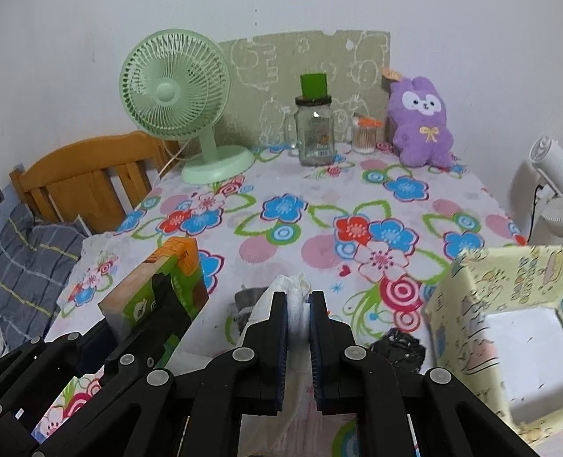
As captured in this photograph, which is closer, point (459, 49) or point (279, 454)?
point (279, 454)

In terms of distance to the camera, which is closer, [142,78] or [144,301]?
[144,301]

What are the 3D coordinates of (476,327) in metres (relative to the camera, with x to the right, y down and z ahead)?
(0.125, 0.065, 0.136)

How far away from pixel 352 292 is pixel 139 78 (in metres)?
0.488

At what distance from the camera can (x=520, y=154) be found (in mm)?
572

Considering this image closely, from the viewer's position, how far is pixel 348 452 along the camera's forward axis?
16.0 centimetres

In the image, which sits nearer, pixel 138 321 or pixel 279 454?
pixel 138 321

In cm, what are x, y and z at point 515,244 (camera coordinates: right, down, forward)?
(35.0, 2.4, 30.2)

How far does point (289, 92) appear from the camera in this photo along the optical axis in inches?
23.72

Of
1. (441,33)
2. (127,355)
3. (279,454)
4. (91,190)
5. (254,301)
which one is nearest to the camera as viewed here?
(127,355)

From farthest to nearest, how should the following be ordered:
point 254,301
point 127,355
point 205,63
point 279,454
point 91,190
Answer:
1. point 91,190
2. point 205,63
3. point 254,301
4. point 279,454
5. point 127,355

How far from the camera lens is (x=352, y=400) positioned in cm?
6.3

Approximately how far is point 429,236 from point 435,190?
14.2 cm

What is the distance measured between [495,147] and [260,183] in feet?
2.196

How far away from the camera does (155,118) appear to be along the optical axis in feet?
1.439

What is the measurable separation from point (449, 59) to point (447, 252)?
50.7cm

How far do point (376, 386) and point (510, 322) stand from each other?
265 millimetres

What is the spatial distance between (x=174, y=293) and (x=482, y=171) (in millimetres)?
840

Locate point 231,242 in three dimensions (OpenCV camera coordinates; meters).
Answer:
(-0.072, 0.020, 0.394)

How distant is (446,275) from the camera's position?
0.200m

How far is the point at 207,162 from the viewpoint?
596 millimetres

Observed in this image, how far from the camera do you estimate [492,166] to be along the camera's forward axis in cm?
61.9

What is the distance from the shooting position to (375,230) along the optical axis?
1.223 feet
